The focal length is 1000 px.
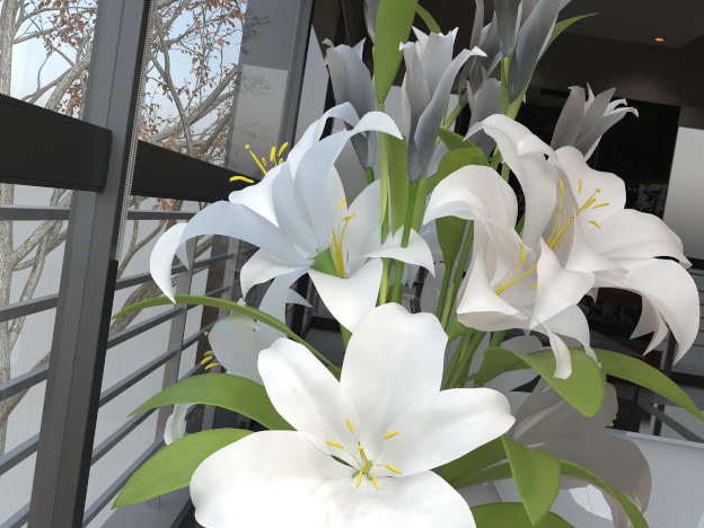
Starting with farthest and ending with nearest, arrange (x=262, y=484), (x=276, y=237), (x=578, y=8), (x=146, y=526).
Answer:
1. (x=578, y=8)
2. (x=146, y=526)
3. (x=276, y=237)
4. (x=262, y=484)

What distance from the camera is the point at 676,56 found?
4.08 m

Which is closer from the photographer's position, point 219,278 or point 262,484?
point 262,484

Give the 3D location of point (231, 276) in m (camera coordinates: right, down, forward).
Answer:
(-0.57, 0.06, 4.75)

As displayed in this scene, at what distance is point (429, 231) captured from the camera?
979mm

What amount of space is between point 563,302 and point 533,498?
135 mm

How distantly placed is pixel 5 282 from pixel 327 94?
530 cm

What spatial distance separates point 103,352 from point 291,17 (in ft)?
14.2

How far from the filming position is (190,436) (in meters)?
0.73

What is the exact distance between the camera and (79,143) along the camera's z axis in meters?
1.32

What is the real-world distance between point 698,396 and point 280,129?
108 inches

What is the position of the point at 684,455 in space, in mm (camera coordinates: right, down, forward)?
(926, 534, 2828)

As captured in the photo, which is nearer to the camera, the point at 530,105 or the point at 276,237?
the point at 276,237

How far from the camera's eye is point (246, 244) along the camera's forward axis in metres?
5.05

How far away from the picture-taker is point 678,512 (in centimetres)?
277

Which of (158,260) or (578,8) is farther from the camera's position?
(578,8)

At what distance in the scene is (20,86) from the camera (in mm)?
1841

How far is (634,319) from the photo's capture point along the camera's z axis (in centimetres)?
413

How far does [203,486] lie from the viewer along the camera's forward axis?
0.68 meters

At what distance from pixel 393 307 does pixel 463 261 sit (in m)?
0.14

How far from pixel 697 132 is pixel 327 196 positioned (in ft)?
12.0

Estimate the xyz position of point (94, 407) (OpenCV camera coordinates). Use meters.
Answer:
(-0.40, 0.22, 1.53)

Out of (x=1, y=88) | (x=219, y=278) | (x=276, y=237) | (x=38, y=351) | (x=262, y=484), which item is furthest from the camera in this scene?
(x=1, y=88)
